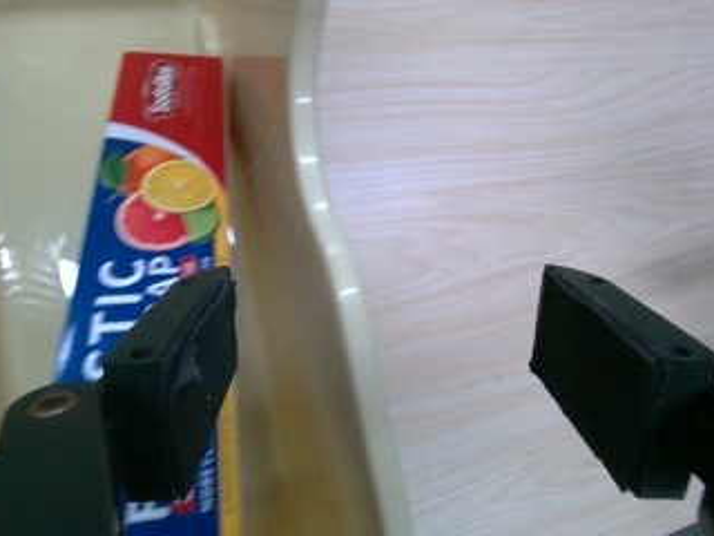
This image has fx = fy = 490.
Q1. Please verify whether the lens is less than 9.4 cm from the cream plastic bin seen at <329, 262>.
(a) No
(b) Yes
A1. a

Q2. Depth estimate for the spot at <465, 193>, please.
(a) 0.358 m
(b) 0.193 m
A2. a

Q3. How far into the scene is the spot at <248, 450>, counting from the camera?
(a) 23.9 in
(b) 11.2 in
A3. b

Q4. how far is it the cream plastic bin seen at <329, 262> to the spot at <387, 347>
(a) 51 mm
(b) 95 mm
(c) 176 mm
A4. c

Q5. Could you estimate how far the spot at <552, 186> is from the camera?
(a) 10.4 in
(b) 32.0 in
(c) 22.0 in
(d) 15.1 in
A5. d

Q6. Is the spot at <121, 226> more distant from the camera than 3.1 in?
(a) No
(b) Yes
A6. b

